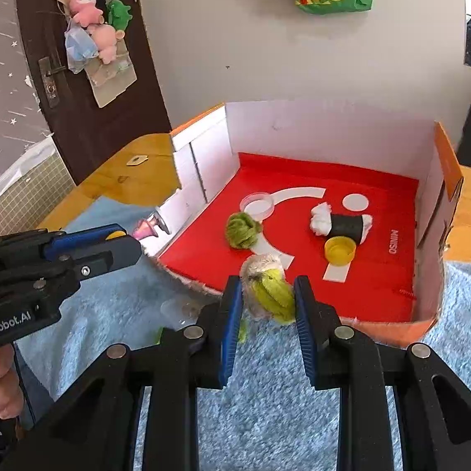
Question: If I drag the yellow-green fuzzy toy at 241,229 straight toward the yellow cap at 338,248, which way does it move in the image, right or left?
Answer: right

Question: If the yellow cap at 338,248 is towed to the right on screen, is it being pulled toward the yellow-green fuzzy toy?
Answer: no

